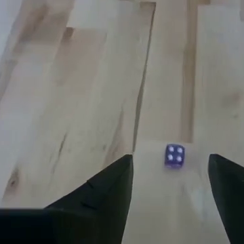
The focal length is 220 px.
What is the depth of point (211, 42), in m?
0.209
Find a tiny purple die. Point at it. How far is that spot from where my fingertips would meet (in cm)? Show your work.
Where the fingertips would meet: at (172, 162), depth ≈ 11.0 cm
Tiny purple die: at (175, 155), depth ≈ 15.9 cm
Ahead = object depth - fingertip depth = 15.9 - 11.0 = 4.9 cm
Right of the fingertips ≈ 0.6 cm
Down from the fingertips ≈ 0.4 cm
Total distance = sqrt(ahead^2 + right^2 + down^2) = sqrt(4.9^2 + 0.6^2 + 0.4^2) = 5.0 cm
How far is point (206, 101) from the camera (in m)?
0.183
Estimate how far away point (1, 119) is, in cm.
17.8
